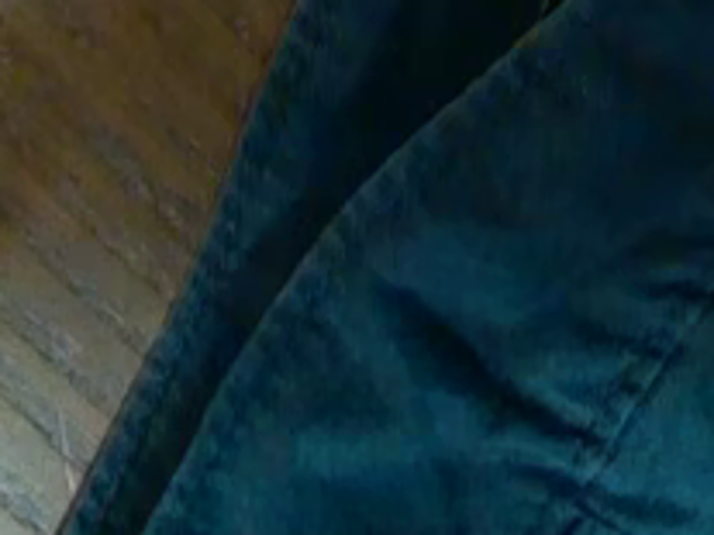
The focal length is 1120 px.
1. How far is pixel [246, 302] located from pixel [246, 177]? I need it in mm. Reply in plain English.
Between pixel [246, 302] and pixel [246, 177], the distance is 14 mm.
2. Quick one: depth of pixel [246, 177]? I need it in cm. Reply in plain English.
The depth of pixel [246, 177] is 12.1 cm.
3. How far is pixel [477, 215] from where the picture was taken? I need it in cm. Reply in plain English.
The distance between the lens and pixel [477, 215] is 12.8 cm.
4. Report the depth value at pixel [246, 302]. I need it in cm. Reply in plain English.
Pixel [246, 302] appears at a camera distance of 12.6 cm.
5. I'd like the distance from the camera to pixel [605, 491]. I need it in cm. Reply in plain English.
From the lens, pixel [605, 491] is about 14.3 cm away.
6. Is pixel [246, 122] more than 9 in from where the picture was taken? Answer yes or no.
no
